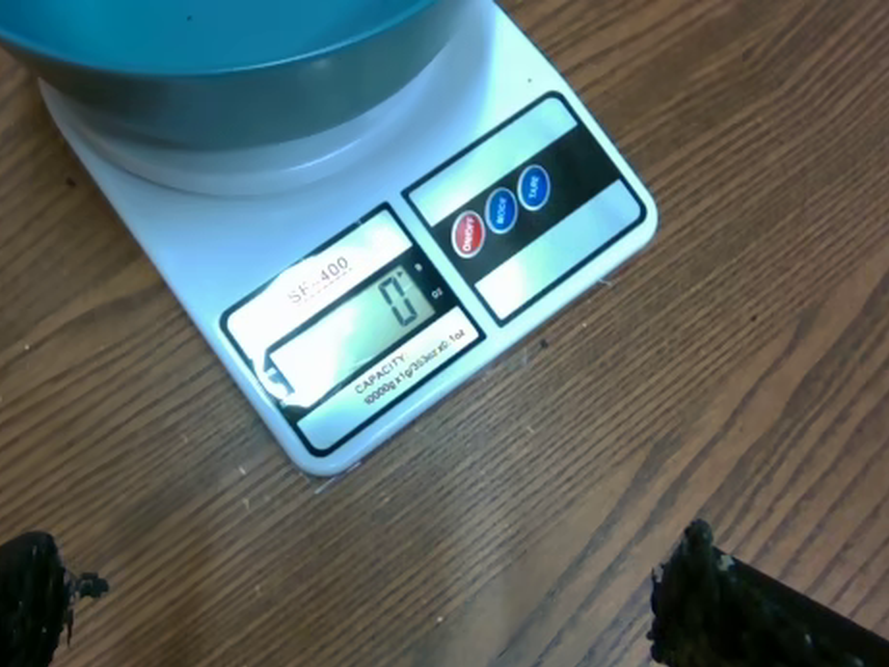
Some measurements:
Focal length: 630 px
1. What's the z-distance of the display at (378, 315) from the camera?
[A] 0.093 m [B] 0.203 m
[B]
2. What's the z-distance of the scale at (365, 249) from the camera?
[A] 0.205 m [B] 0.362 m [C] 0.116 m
[A]
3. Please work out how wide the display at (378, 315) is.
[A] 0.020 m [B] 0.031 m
[A]
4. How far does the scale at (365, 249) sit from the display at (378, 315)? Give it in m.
0.022 m
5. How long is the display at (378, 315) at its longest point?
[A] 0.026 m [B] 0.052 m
[B]
